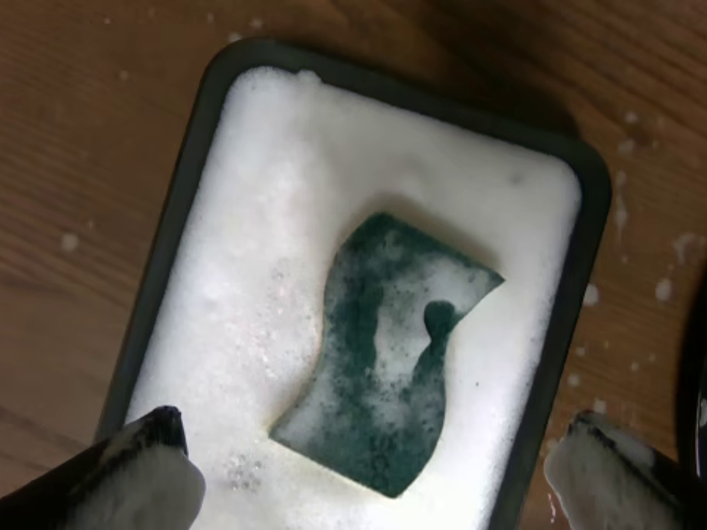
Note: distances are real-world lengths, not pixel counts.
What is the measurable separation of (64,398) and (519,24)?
301 mm

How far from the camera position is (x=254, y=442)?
8.80 inches

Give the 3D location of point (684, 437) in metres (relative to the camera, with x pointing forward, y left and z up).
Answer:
(0.251, -0.182, -0.095)

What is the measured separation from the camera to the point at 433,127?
8.76 inches

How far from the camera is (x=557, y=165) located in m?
0.222

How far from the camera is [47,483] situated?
2.59 inches

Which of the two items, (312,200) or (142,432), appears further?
(312,200)

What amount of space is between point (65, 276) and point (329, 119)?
152 mm

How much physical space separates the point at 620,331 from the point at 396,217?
13.9 cm

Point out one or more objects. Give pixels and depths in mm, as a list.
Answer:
- white sponge dish [174, 242]: 219 mm
- green sponge [380, 354]: 213 mm

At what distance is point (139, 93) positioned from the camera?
243mm

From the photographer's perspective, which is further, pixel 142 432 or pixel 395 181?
pixel 395 181

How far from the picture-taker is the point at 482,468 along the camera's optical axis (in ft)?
0.727

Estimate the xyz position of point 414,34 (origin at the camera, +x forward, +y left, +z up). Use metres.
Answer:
(0.245, -0.032, 0.119)

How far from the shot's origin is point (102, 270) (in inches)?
9.60

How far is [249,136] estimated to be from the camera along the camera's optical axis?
219 millimetres

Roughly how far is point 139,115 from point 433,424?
0.207 metres
